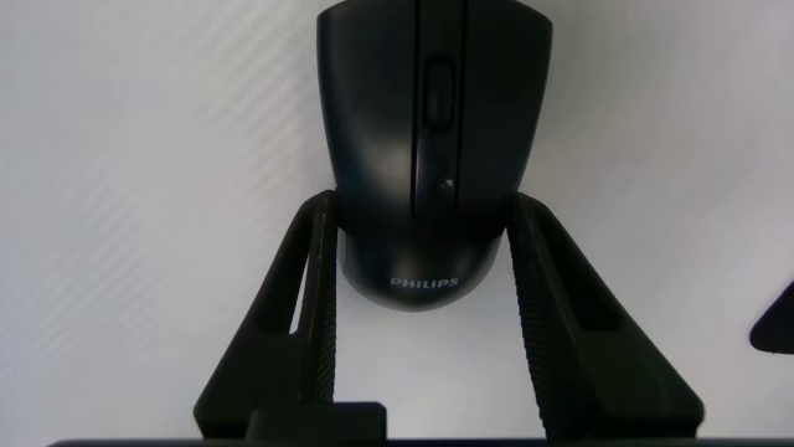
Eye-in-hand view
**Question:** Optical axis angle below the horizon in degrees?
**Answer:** 58°

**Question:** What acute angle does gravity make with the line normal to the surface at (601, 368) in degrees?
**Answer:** 89°

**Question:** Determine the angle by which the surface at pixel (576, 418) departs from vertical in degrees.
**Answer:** 4°

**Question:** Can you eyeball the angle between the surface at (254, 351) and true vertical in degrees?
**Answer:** 2°

